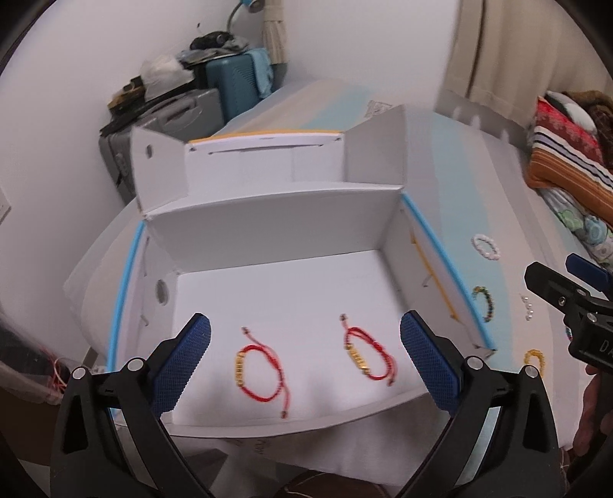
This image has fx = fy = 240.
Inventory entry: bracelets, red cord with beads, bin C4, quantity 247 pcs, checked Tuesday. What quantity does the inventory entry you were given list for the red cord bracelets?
The entry lists 247 pcs.

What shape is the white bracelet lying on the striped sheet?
A round ring

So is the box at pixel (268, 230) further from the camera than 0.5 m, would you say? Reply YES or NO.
NO

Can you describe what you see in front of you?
An open white box holding two red cord bracelets with gold-coloured beads sits on a striped bed, with other bracelets to its right, luggage behind it and black gripper fingers in the foreground.

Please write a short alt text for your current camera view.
Two red bracelets in an open white box on a bed, seen past black gripper fingers.

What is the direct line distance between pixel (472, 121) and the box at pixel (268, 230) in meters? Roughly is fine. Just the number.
1.29

